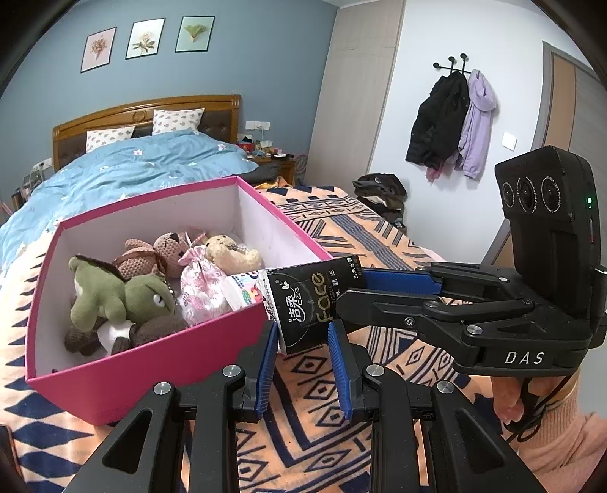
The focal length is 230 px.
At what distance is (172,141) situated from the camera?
4.068 feet

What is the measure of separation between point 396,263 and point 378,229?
0.122 m

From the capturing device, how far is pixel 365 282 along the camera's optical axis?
0.149 meters

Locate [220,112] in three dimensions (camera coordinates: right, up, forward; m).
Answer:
(-0.725, 1.327, 1.592)

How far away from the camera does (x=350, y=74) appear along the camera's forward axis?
1.570m

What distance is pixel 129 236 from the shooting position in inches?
10.54

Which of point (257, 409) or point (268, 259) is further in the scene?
point (268, 259)

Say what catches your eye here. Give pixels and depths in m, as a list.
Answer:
- pink box (159, 353): 0.124 m
- tissue pack (311, 300): 0.127 m

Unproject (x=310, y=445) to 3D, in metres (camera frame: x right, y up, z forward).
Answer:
(0.005, -0.166, 0.172)

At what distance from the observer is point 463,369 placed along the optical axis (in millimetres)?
71

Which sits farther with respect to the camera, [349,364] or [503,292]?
[503,292]

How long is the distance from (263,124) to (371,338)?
228.4cm

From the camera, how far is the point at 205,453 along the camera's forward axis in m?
0.042

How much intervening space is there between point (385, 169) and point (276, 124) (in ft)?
3.871

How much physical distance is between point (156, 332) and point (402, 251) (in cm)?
45.6

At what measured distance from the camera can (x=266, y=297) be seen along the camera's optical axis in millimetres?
128

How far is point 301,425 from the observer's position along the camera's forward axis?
18.7 cm

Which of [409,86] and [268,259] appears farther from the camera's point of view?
[409,86]
